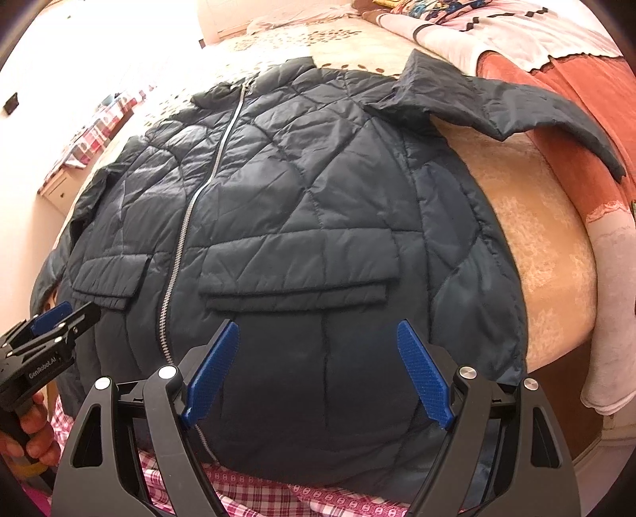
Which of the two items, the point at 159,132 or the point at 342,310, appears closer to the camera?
the point at 342,310

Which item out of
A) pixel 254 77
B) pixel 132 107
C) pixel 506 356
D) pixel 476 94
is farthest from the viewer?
pixel 132 107

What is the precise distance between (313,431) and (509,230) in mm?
242

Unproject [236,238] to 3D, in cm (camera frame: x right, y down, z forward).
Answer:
(-6.2, -1.8, 18.4)

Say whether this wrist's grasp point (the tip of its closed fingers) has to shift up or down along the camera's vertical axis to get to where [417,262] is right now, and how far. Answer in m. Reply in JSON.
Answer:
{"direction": "up", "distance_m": 0.036}

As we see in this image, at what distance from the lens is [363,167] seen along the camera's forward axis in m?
0.205

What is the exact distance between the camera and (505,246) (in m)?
0.156

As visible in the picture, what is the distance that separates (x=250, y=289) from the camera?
0.523 ft

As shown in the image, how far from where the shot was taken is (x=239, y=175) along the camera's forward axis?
227mm

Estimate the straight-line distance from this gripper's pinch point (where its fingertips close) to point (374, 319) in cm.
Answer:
4.0

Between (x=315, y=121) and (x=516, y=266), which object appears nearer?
(x=516, y=266)

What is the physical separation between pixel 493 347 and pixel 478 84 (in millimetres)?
341

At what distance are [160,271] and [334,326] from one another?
0.155 metres

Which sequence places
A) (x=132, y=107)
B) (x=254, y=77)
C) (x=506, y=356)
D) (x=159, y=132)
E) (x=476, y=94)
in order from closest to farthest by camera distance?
(x=506, y=356), (x=476, y=94), (x=159, y=132), (x=254, y=77), (x=132, y=107)

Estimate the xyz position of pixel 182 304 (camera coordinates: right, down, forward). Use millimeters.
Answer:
(-104, 34, 168)

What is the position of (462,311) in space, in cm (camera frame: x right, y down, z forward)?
(9.5, 3.3, 13.8)

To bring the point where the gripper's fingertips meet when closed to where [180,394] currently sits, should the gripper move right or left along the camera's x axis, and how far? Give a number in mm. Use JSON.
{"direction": "left", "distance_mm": 45}

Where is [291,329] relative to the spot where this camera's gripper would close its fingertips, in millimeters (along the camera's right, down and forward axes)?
(-17, 8, 25)

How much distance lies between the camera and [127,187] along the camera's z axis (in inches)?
10.62

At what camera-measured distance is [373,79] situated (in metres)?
0.306

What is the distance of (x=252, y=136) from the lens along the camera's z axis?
275 millimetres

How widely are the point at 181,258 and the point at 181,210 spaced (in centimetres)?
5.6

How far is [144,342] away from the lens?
162 millimetres

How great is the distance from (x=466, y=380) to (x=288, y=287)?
118mm

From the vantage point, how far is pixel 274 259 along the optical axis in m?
0.168

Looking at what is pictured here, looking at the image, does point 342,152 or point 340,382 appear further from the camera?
point 342,152

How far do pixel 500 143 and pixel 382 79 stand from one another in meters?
0.206
